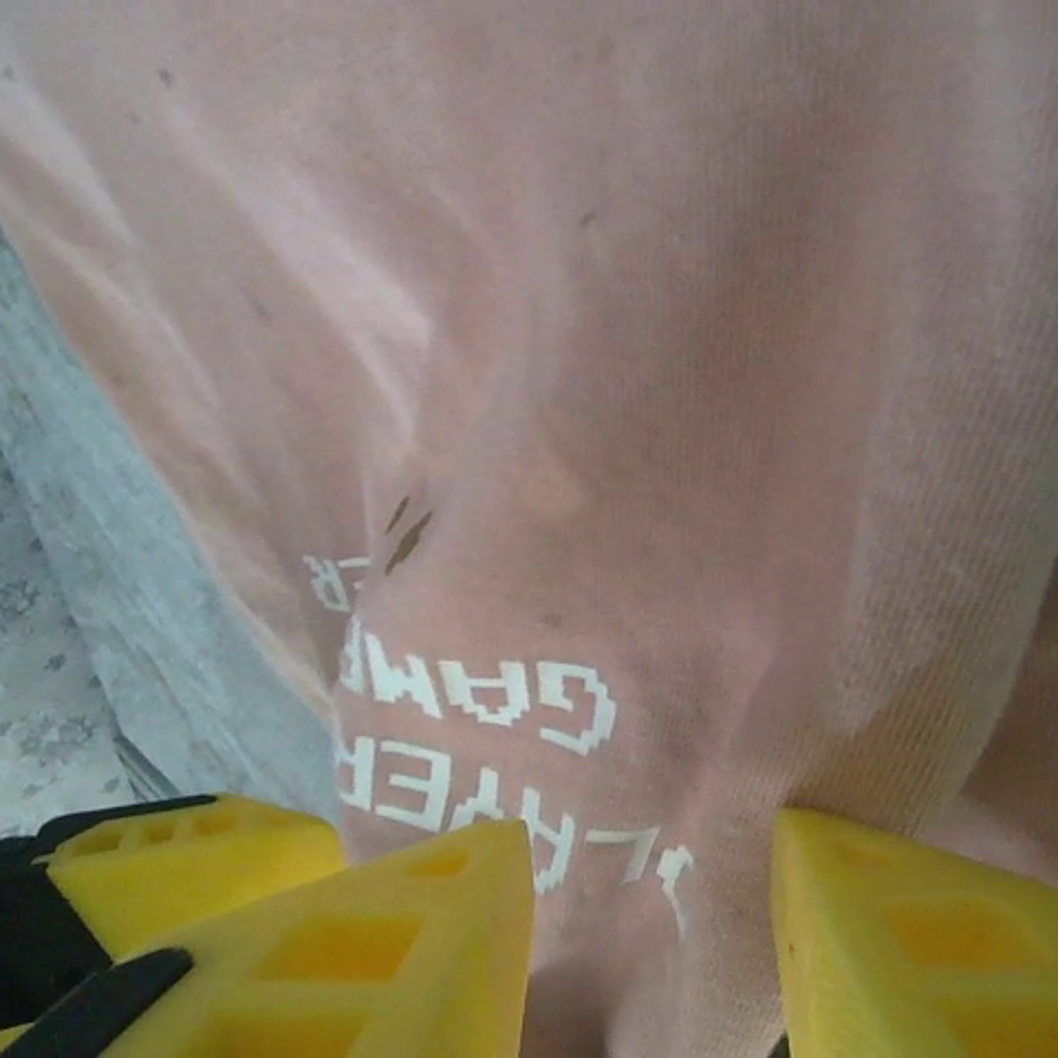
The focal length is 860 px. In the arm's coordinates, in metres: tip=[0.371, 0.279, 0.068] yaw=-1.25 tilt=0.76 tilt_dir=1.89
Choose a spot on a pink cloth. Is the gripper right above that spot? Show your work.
Pink cloth: pixel (843, 375)
Going straight down, the gripper lands at: (704, 811)
Error right in the picture: about 0.005 m
Error up in the picture: about 0.049 m
Picture right, in the arm's axes = (cos(yaw), sin(yaw)) = (cos(-1.25), sin(-1.25)) = (0.315, -0.949)
Picture up, in the arm's axes = (-sin(yaw), cos(yaw)) = (0.949, 0.315)
Move = error right * picture right + error up * picture up = 0.005 * (0.315, -0.949) + 0.049 * (0.949, 0.315) = (0.048, 0.011) m
Target = tip + move = (0.371, 0.279) + (0.048, 0.011) = (0.419, 0.290) m
Distance to move = sqrt(0.048^2 + 0.011^2) = 0.049 m
Lined up (within 0.02 m)? 0.049 >= 0.02, so no
